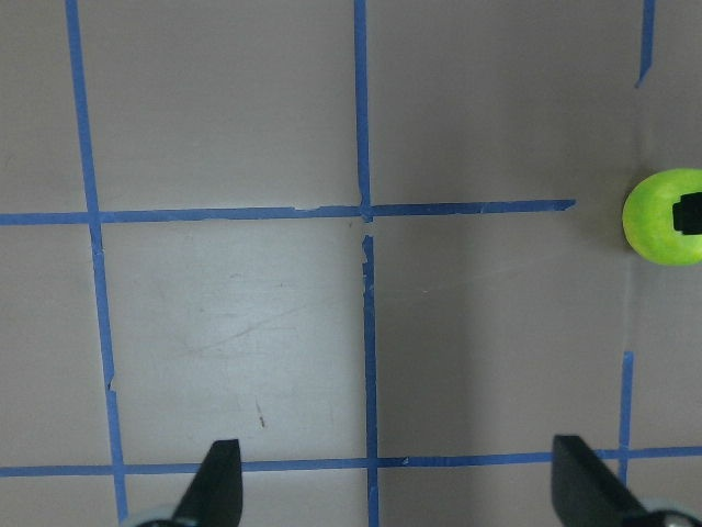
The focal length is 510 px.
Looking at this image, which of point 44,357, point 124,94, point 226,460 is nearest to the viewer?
point 226,460

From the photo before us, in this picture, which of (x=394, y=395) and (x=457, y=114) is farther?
(x=394, y=395)

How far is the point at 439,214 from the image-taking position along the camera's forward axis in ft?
1.478

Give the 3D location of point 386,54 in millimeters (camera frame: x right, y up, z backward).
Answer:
(28, 179, -430)

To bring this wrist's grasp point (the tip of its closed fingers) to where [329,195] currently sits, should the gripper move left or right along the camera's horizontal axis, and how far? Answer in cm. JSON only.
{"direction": "left", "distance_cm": 3.4}

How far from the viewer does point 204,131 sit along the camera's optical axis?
0.438 m

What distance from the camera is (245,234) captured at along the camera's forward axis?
451 mm

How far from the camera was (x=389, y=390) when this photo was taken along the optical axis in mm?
474

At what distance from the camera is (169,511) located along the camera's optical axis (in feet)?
1.605

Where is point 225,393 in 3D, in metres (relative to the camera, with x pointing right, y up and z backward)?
(-0.119, -0.119, -0.473)

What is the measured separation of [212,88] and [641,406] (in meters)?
0.485

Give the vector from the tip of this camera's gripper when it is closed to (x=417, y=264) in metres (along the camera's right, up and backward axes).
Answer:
(0.044, 0.059, -0.296)

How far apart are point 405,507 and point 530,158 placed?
0.347 m

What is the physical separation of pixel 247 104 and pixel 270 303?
6.86 inches

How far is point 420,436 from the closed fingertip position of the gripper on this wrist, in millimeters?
341

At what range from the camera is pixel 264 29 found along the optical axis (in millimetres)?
426

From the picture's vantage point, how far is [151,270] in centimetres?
45.5

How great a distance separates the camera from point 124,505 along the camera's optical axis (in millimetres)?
487

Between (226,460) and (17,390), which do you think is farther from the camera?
(17,390)

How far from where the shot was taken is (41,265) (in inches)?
17.82

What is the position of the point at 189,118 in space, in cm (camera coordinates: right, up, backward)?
(-14.1, 12.6, -43.6)

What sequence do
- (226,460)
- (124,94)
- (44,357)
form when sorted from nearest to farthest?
1. (226,460)
2. (124,94)
3. (44,357)

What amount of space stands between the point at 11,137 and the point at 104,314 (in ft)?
0.561

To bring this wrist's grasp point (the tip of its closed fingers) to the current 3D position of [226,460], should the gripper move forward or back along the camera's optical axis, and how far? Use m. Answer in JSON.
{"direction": "back", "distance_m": 0.028}

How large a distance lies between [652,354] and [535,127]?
9.28 inches

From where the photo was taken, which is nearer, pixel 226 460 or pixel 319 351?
pixel 226 460

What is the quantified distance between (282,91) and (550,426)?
39.1 centimetres
